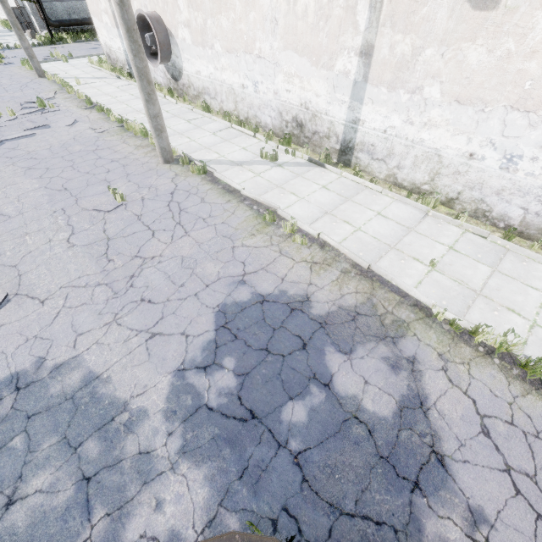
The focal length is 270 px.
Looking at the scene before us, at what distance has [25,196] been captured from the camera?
826 centimetres

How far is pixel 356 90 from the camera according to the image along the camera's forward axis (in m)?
8.06

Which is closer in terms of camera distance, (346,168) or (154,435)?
(154,435)

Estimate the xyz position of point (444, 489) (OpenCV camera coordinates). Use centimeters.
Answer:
(226, 285, 354)

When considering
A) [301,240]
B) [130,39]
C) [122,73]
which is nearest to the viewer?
[301,240]

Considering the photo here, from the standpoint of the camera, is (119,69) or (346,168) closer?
(346,168)

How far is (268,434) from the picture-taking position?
3957 mm

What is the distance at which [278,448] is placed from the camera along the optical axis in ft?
12.6

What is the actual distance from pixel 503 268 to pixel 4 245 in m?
12.0

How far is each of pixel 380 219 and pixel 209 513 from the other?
714 centimetres

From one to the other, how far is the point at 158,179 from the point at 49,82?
52.9ft

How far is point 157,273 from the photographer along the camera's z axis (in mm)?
6129

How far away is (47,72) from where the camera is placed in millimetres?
18672

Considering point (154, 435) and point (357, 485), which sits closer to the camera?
point (357, 485)

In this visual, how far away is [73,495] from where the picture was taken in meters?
3.49

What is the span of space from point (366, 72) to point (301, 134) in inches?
124

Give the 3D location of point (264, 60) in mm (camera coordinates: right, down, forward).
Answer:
(-231, -7656, 9859)

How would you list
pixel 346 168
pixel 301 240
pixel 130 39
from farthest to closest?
pixel 346 168, pixel 130 39, pixel 301 240

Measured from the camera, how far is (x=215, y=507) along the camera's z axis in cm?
341

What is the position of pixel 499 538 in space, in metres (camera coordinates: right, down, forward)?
(2.72, 3.18, 3.23)

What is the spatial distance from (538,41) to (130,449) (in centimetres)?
999

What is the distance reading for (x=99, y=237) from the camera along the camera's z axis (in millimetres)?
6965

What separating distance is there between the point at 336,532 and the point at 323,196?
24.3ft
